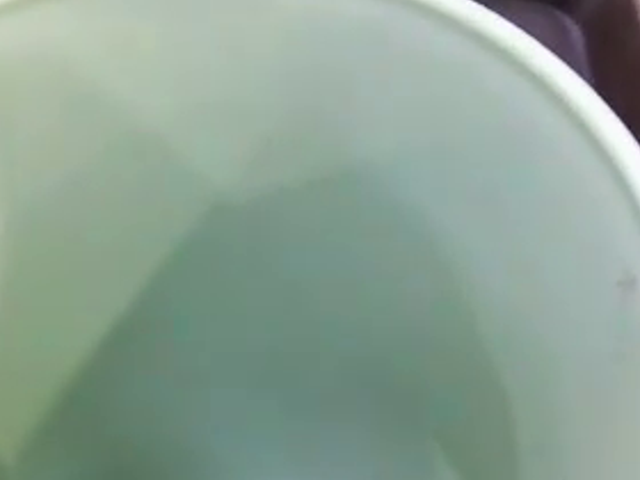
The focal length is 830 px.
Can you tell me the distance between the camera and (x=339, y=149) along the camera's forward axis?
0.118 meters

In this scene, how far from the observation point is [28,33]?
10.5 centimetres

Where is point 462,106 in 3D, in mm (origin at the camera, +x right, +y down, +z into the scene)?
(18, -17, 104)

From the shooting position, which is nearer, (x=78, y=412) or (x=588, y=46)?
(x=78, y=412)

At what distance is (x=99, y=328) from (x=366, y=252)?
46mm

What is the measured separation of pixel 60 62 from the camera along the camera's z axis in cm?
10.9

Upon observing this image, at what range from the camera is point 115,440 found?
14.5 centimetres

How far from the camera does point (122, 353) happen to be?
13.8 centimetres

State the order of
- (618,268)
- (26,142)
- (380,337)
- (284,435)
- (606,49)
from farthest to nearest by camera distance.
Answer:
(606,49) > (284,435) > (380,337) > (26,142) > (618,268)

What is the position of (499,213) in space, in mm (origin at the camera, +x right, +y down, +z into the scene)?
(23, -4, 107)

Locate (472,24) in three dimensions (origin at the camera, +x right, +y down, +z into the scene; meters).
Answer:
(0.019, -0.026, 0.098)

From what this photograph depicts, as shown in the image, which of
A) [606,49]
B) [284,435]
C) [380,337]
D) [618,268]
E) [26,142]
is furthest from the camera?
[606,49]

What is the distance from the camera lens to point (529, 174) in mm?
101

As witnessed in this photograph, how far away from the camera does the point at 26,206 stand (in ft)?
0.382

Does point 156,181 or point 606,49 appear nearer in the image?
point 156,181

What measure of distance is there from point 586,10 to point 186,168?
0.249m

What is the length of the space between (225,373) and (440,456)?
1.62 inches

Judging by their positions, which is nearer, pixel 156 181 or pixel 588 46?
pixel 156 181

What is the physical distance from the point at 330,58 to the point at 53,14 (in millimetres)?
37

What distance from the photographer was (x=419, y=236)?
11.9 centimetres

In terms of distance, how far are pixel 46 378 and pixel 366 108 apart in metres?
0.068

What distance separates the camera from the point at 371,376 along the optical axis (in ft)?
0.455
